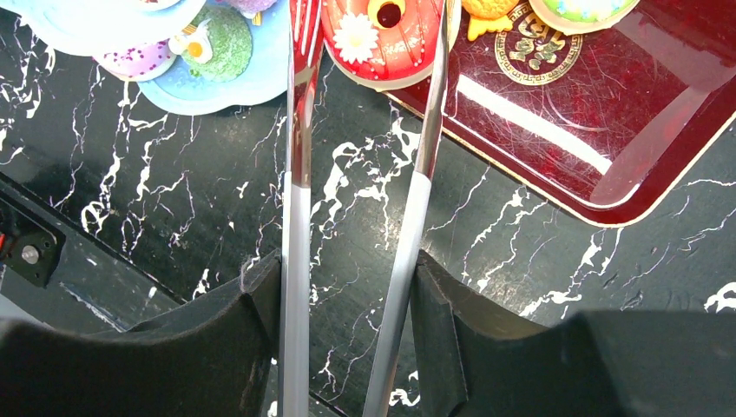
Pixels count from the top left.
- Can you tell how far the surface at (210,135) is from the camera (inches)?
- 12.8 inches
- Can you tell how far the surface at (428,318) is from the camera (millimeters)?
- 95 millimeters
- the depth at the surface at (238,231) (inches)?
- 13.2 inches
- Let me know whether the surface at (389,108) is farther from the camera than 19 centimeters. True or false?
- true
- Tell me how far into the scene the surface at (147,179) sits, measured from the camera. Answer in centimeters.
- 34.8 centimeters
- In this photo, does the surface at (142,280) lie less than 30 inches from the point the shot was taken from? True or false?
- true
